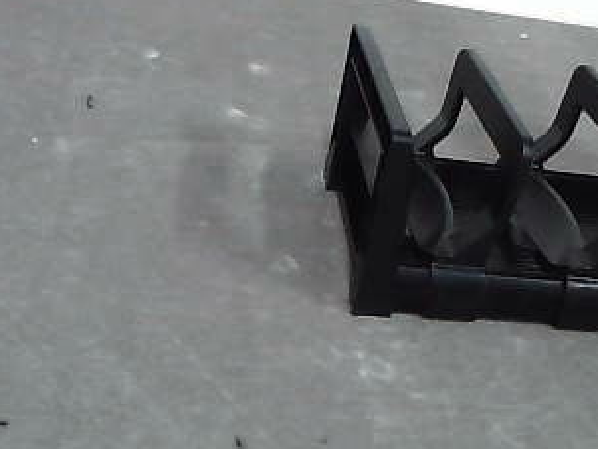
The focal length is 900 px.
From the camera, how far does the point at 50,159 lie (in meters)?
0.425

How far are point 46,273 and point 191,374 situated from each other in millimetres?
77

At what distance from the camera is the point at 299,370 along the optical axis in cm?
32.1

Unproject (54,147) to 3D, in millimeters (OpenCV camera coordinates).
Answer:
(-114, -35, 435)

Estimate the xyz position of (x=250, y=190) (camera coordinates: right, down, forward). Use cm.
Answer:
(-2.3, -1.6, 43.0)

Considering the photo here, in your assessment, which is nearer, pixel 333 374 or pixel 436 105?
pixel 333 374

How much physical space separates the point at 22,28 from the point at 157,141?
150 millimetres

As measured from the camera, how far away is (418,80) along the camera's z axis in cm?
59.7

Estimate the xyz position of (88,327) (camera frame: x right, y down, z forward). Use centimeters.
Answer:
(-7.6, 3.7, 32.4)

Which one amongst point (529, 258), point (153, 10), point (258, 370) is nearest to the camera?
point (258, 370)

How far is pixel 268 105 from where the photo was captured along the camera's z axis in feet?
1.703

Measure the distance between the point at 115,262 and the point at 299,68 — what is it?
252mm

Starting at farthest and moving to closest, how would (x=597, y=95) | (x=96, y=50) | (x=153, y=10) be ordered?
(x=153, y=10) > (x=96, y=50) > (x=597, y=95)

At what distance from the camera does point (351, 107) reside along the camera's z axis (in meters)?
0.417

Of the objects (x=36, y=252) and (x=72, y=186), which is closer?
(x=36, y=252)

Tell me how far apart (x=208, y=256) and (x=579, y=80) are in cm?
19.4

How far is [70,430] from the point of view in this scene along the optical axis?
10.99 inches

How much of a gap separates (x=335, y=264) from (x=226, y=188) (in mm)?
73

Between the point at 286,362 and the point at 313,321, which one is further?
the point at 313,321

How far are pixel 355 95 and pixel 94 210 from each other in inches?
4.97

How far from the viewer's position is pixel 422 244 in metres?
0.365

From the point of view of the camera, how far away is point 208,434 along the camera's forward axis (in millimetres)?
286

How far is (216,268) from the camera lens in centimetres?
37.0
